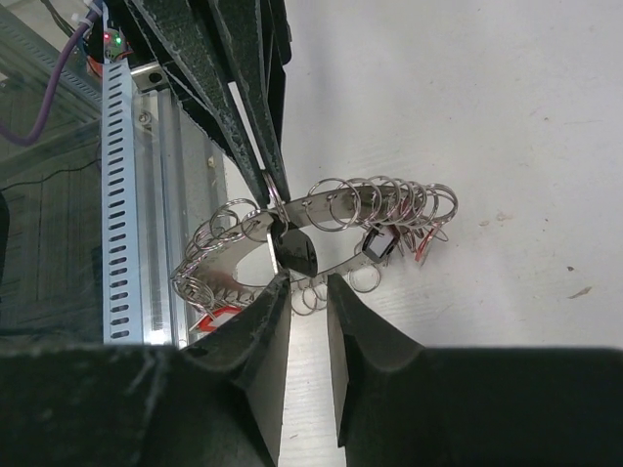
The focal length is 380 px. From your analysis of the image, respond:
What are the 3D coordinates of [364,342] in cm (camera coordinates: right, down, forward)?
(1.1, 2.3, 8.1)

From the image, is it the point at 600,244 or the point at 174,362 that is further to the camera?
the point at 600,244

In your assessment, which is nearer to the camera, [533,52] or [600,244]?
[600,244]

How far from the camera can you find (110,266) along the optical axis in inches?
13.31

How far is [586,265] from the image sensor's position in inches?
9.68

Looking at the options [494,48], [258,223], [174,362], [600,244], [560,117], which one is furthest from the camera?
[494,48]

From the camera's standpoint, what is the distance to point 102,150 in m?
0.377

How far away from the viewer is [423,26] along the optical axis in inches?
12.63

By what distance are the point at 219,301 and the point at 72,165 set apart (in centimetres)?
86.6

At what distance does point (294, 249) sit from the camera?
170 millimetres

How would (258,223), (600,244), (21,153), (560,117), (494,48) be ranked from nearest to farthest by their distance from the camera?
(258,223) → (600,244) → (560,117) → (494,48) → (21,153)

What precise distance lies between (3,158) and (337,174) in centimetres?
76.9

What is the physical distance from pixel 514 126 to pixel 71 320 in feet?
4.655

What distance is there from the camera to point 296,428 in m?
0.264

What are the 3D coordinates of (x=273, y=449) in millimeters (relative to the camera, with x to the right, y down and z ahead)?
(-10, 55, 96)

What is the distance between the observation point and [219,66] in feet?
0.455

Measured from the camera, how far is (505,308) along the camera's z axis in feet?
0.823

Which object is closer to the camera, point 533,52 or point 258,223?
point 258,223

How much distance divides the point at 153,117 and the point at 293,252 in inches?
10.91

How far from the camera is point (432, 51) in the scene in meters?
0.313

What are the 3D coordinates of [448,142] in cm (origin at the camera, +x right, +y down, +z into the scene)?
(10.5, -7.0, 29.0)
